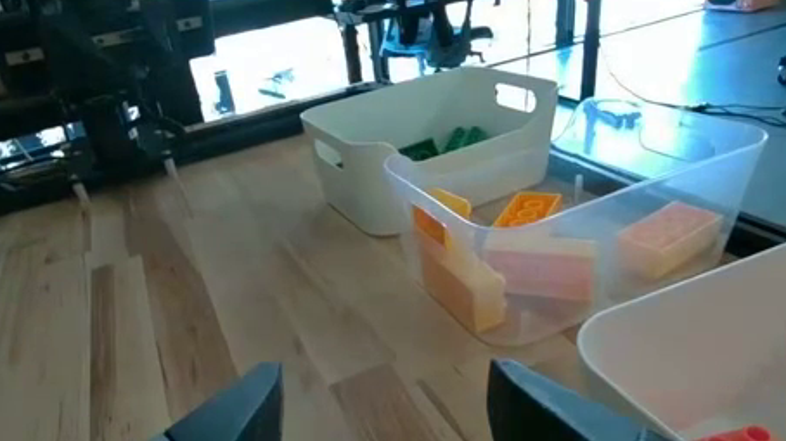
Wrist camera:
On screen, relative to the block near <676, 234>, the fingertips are lower.
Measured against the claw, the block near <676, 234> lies right.
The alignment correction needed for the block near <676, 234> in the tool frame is 18.8 centimeters to the right and 3.0 centimeters down.
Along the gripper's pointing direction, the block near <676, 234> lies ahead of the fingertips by 22.0 centimeters.
